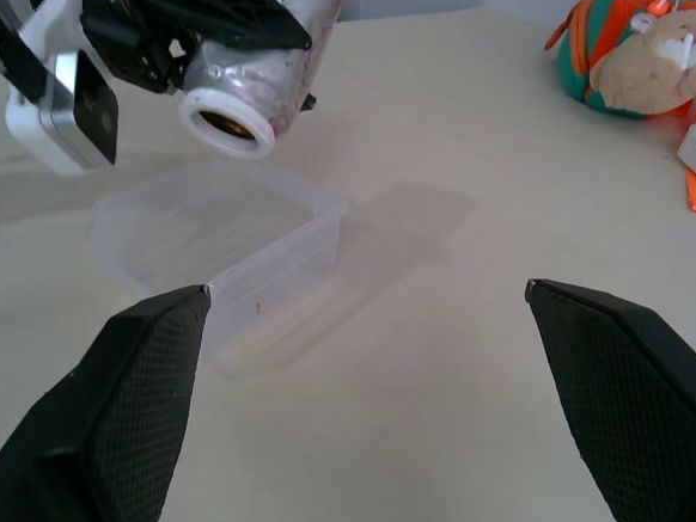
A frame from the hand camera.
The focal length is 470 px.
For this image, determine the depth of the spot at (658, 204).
Roughly 36.9 centimeters from the viewpoint.
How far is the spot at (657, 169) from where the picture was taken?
Roughly 41.6 centimeters from the viewpoint.
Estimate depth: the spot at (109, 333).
7.1 centimeters, roughly.
